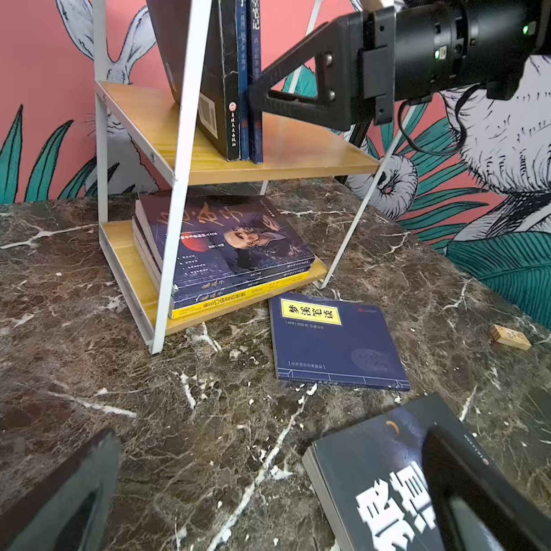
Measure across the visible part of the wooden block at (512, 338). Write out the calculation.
True size ~ 7.0 cm
Edge pixels: (489, 331), (529, 343)
Size in pixels = sqrt((529 - 489)**2 + (343 - 331)**2) = 42 px
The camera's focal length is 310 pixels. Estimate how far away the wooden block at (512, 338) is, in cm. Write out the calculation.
Depth = focal length * true size / size in pixels = 310 * 7.0 / 42 = 51.7 cm
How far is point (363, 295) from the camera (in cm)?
54.9
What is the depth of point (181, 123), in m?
0.208
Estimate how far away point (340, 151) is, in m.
0.401
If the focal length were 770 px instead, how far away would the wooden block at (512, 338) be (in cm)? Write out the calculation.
Depth = focal length * true size / size in pixels = 770 * 7.0 / 42 = 128.3 cm
